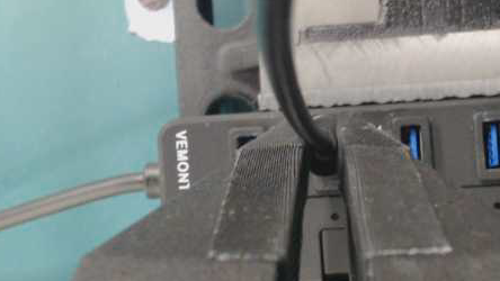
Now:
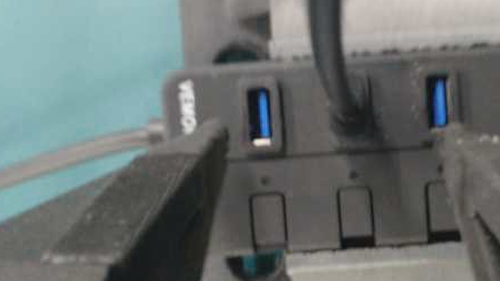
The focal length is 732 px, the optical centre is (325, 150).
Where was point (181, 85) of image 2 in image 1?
[176, 133]
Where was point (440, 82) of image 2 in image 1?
[414, 131]
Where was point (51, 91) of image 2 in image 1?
[53, 138]
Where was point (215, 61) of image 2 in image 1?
[208, 111]
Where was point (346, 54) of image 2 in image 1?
[328, 105]
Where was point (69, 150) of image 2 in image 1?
[70, 192]
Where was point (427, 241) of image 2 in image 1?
hidden
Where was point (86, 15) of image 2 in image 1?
[88, 67]
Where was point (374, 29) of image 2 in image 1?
[354, 83]
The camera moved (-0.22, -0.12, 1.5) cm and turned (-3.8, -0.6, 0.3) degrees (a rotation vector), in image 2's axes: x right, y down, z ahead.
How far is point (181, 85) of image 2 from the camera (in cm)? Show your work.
Same point in image 1: (176, 133)
Lens distortion: small
Corrected for the turn = (176, 133) rotated by (3.8, 0.6, -0.3) degrees = (183, 85)
Parallax in x = 183 - 181 = 2 px, too small to triangulate
Estimated depth ≈ 17.1 cm
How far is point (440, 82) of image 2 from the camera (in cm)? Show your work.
Same point in image 1: (414, 131)
Lens distortion: small
Corrected for the turn = (414, 131) rotated by (3.8, 0.6, -0.3) degrees = (422, 82)
Parallax in x = 422 - 440 = -18 px
Pixels from centre = 422 - 325 = 97 px
Depth = (focal length × move right - pixels from centre × move ahead) / parallax = (732 × (-0.22) - 97 × 1.5) / (-18) = (-161.04 - 145.5) / (-18) = -306.54 / (-18) = 17.0 cm
